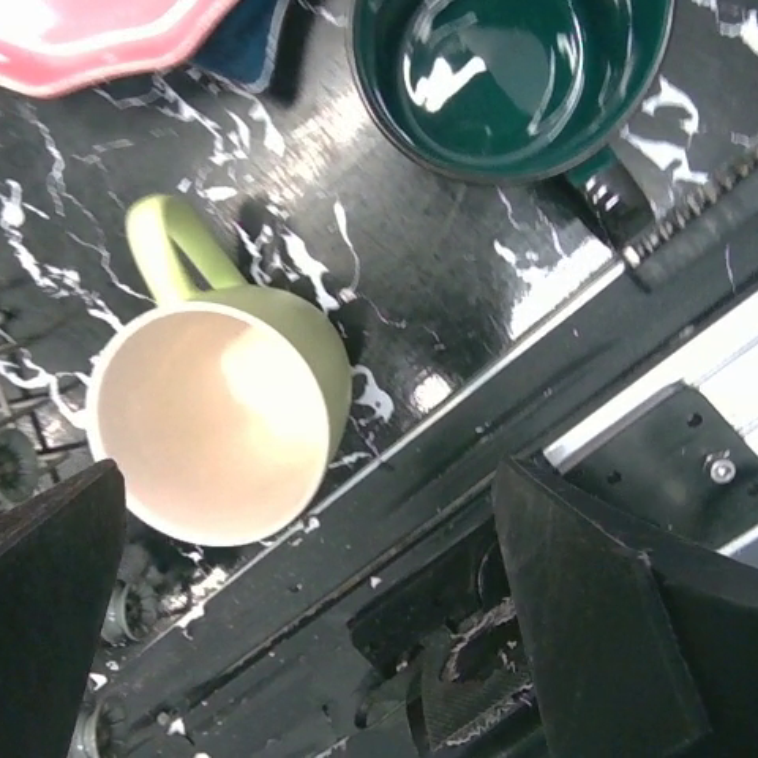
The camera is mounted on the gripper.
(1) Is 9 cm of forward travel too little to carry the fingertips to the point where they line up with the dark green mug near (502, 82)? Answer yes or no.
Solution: Yes.
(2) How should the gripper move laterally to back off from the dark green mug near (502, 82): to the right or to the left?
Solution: Left.
